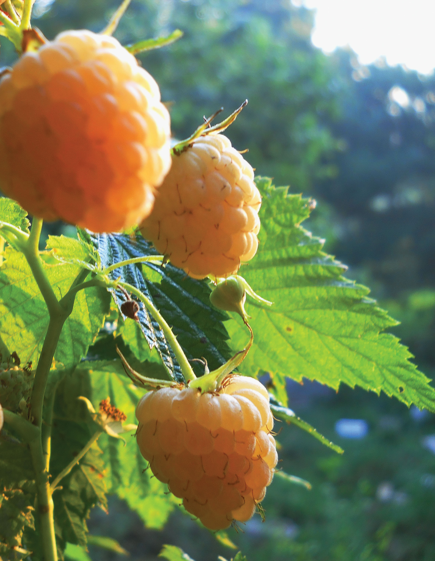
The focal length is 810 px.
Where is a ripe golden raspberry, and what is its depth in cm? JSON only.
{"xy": [211, 447], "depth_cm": 11.5}
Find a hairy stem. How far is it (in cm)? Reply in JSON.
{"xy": [165, 331], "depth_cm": 12.1}
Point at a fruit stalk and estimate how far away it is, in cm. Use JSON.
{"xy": [40, 389], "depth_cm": 11.5}
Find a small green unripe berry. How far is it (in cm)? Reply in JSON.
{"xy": [230, 296], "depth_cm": 12.0}
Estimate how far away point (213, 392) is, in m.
0.118
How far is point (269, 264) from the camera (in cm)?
17.2
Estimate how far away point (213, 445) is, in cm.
11.5
